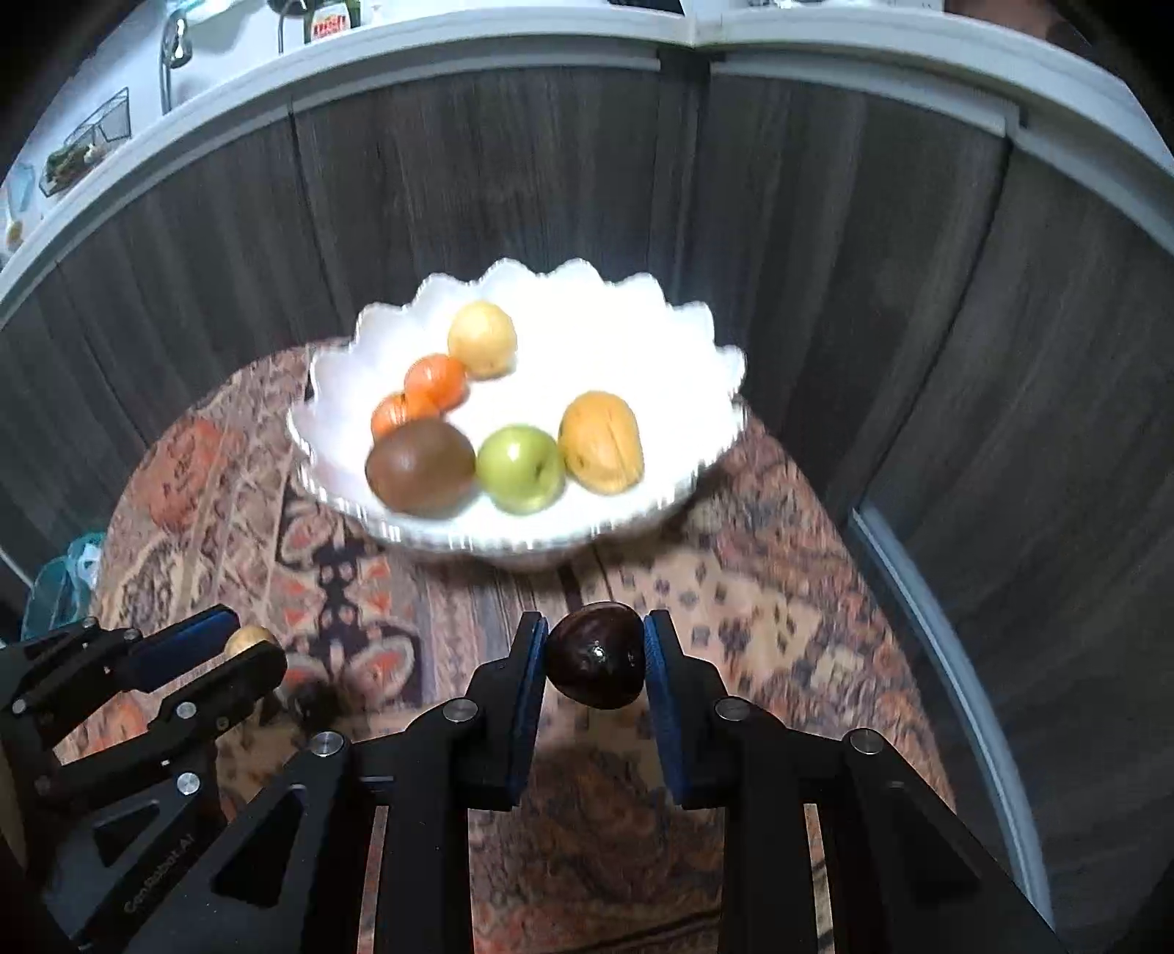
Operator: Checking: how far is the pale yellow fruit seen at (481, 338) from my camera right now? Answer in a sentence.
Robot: I'd estimate 0.308m.
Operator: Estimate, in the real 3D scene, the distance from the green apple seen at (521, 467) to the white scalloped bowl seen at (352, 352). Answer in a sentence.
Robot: It's about 0.178m.
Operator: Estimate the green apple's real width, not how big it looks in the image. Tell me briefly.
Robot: The green apple: about 0.048m.
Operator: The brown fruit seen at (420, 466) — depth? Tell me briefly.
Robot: 0.225m from the camera.
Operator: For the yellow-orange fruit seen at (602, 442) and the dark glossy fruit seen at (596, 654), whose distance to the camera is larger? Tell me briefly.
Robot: The yellow-orange fruit, I'd say.
